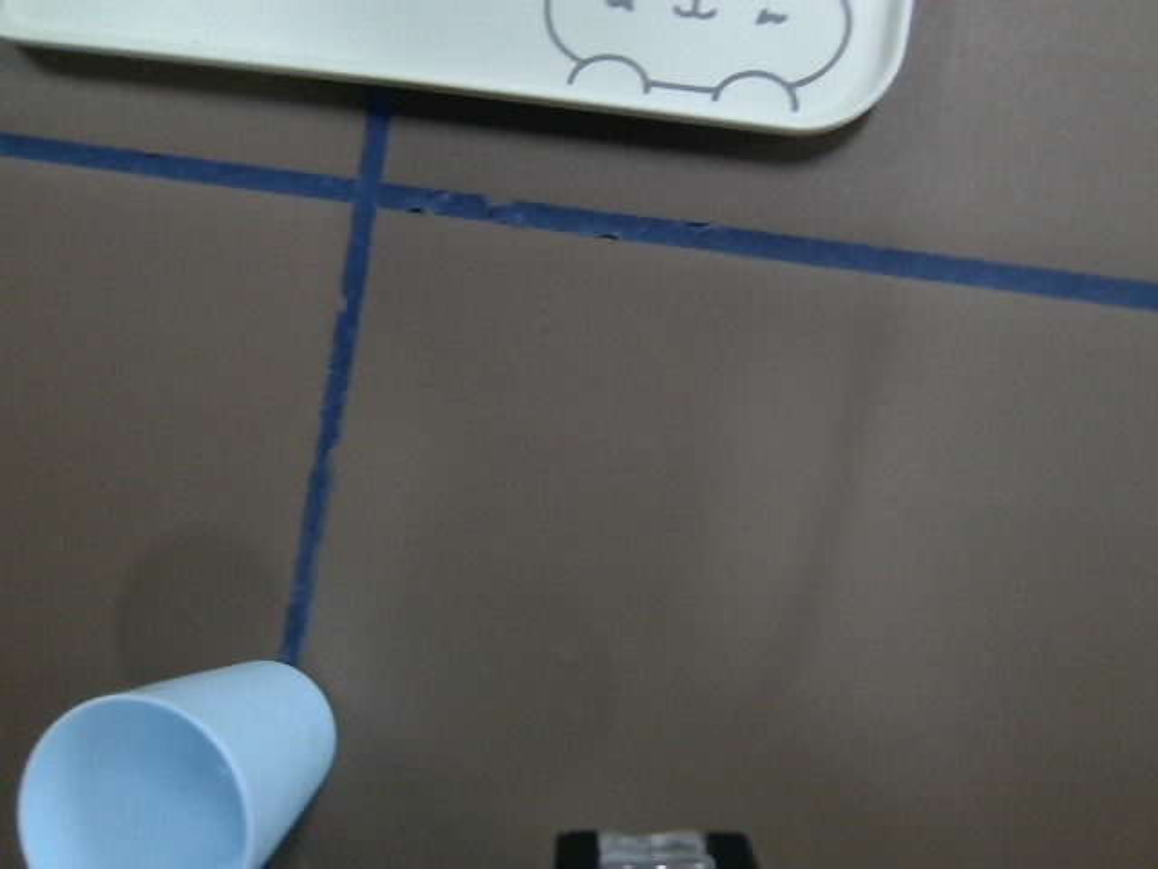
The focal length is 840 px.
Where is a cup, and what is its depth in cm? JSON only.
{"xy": [190, 770], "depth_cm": 32.3}
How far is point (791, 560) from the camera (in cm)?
30.5
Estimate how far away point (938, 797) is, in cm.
29.8
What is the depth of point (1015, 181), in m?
0.30
